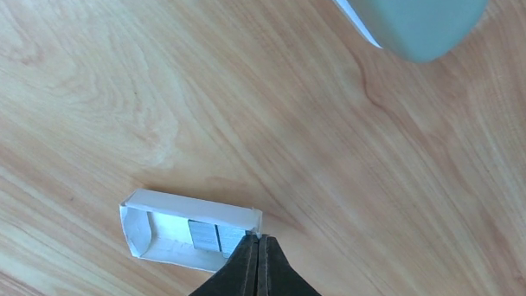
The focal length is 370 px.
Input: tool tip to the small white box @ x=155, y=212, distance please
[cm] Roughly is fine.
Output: 4 centimetres
